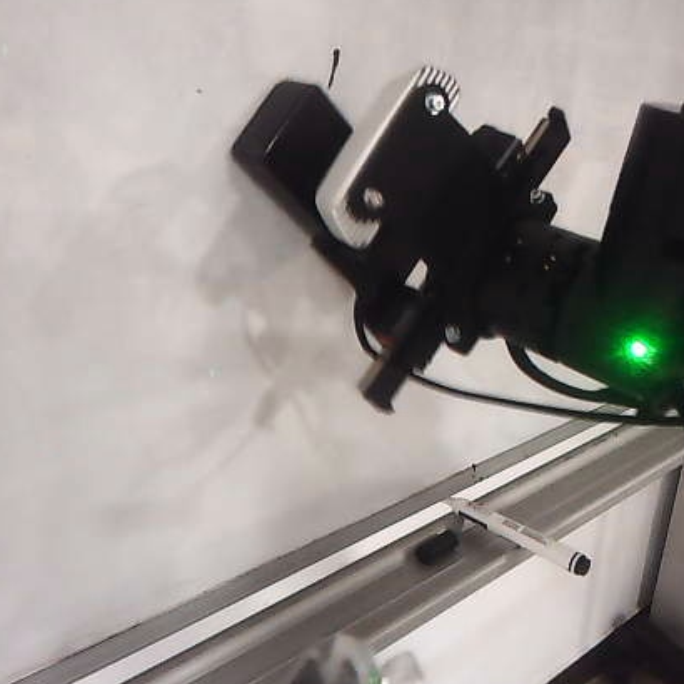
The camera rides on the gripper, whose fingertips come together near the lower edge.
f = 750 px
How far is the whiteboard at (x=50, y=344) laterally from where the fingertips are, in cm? Left: 15.0 centimetres
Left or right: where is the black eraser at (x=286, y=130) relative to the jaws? Left
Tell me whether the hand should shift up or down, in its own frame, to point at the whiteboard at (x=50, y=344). Down
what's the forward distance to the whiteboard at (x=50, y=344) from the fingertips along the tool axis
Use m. 0.244 metres
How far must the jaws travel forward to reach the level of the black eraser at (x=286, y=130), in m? 0.303 metres
